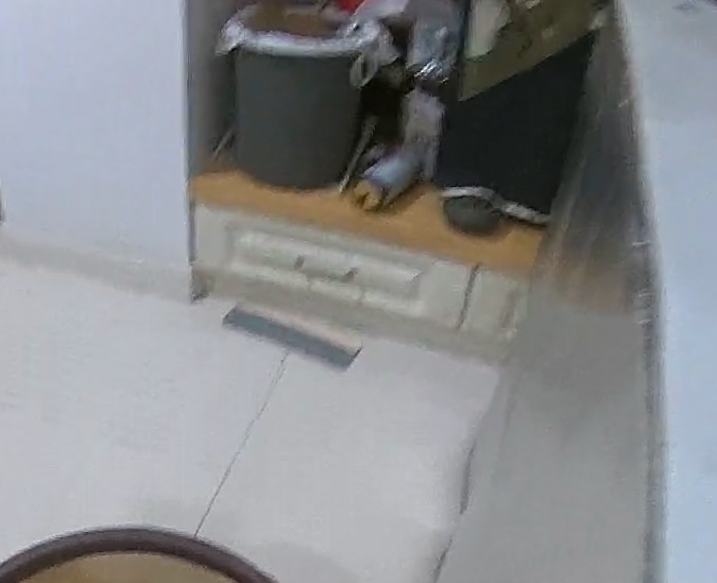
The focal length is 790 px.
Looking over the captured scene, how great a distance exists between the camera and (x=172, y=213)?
4.535 ft

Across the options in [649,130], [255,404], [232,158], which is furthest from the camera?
[232,158]

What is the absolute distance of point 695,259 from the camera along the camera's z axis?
0.35 m

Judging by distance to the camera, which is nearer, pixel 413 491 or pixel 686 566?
pixel 686 566

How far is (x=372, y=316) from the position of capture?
1.40m

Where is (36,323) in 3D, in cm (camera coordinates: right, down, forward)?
(-59.1, 4.2, 138.5)

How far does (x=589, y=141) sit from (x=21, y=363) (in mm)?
1011

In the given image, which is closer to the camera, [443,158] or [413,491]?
[413,491]

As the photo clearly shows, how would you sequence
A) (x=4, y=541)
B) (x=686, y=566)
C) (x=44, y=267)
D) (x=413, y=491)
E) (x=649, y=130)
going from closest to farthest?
(x=686, y=566) → (x=649, y=130) → (x=4, y=541) → (x=413, y=491) → (x=44, y=267)

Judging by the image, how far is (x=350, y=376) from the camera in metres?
1.34

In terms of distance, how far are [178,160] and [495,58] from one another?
54.4cm

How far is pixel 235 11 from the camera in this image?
52.02 inches

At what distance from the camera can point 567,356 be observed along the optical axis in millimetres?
501

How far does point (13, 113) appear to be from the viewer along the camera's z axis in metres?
1.34

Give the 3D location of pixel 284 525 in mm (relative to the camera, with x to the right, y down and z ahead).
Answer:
(-104, 328, 1078)

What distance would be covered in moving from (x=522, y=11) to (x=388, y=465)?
726 millimetres

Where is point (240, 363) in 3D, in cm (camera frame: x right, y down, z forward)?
(-20.1, 12.2, 134.3)

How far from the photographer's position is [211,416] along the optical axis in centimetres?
123.5

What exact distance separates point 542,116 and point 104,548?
0.98 metres

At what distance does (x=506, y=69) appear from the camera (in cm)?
118.7

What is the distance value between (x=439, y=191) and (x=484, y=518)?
76.6 centimetres

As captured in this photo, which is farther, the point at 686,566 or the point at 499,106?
the point at 499,106

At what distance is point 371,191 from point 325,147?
0.358 feet
